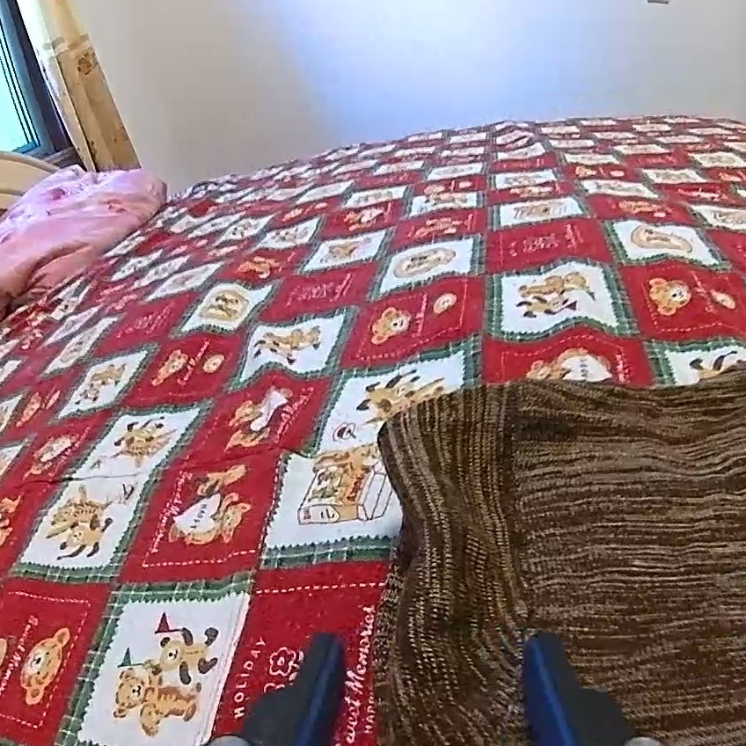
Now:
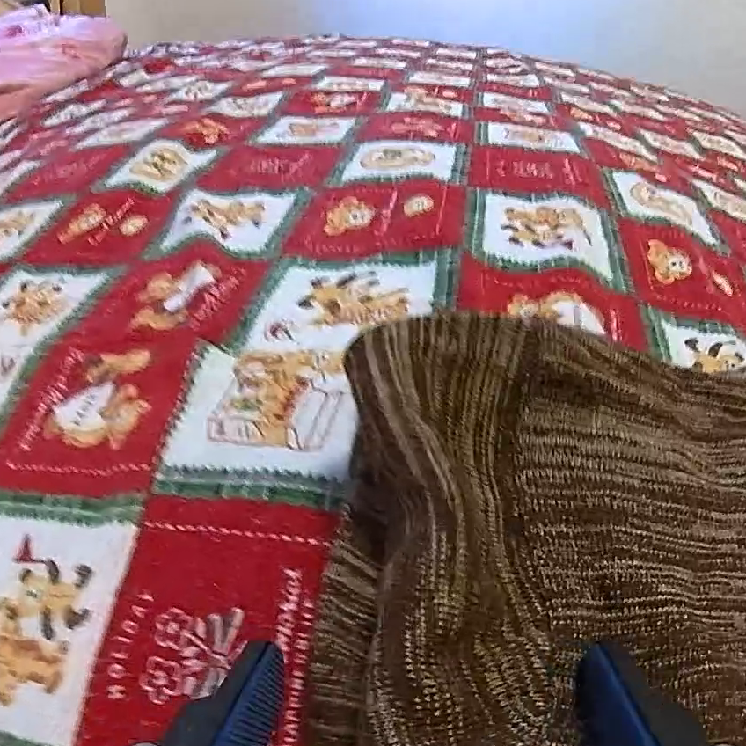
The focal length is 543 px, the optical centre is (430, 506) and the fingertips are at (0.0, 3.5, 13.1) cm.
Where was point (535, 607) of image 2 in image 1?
[524, 586]
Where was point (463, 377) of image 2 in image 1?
[465, 438]
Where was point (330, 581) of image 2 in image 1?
[384, 603]
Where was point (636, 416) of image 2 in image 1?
[611, 437]
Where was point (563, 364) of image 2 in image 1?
[536, 411]
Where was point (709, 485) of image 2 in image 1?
[683, 477]
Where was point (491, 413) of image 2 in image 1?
[492, 460]
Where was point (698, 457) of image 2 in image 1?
[673, 457]
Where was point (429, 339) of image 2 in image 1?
[434, 414]
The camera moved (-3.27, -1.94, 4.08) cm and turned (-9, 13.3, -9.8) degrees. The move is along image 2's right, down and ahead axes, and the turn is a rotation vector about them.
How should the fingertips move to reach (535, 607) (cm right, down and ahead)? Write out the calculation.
Same point in image 1: (524, 586)
Lens distortion: small
Without the rotation = (524, 586) rotated by (9, -13.3, 9.8) degrees = (390, 504)
Disparity in x = 390 - 535 = -145 px
Pixels from centre = 390 - 430 = -40 px
Depth = (focal length * move right - pixels from centre * move ahead) / disparity = (543 * (-3.27) - (-40) * 4.08) / (-145) = (-1775.61 - (-163.2)) / (-145) = -1612.41 / (-145) = 11.1 cm
Right of the camera = (x - centre x) * depth / focal length = (535 - 430) * 11.1 / 543 = 2.1 cm
Down from the camera = (y - centre y) * depth / focal length = (607 - 506) * 11.1 / 543 = 2.1 cm
From the fingertips = (right, down, depth) - fingertips = (2.1, 2.1, 11.1) - (0.0, 3.5, 13.1) = (2.1, -1.4, -2.0) cm
Between the fingers? no
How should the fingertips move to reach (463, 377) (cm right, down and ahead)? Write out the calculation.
Same point in image 1: (465, 438)
Lens distortion: small
Without the rotation = (465, 438) rotated by (9, -13.3, 9.8) degrees = (357, 344)
Disparity in x = 357 - 463 = -106 px
Pixels from centre = 357 - 430 = -73 px
Depth = (focal length * move right - pixels from centre * move ahead) / disparity = (543 * (-3.27) - (-73) * 4.08) / (-106) = (-1775.61 - (-297.84)) / (-106) = -1477.77 / (-106) = 13.9 cm
Right of the camera = (x - centre x) * depth / focal length = (463 - 430) * 13.9 / 543 = 0.8 cm
Down from the camera = (y - centre y) * depth / focal length = (377 - 506) * 13.9 / 543 = -3.3 cm
From the fingertips = (right, down, depth) - fingertips = (0.8, -3.3, 13.9) - (0.0, 3.5, 13.1) = (0.8, -6.8, 0.8) cm
Between the fingers? no
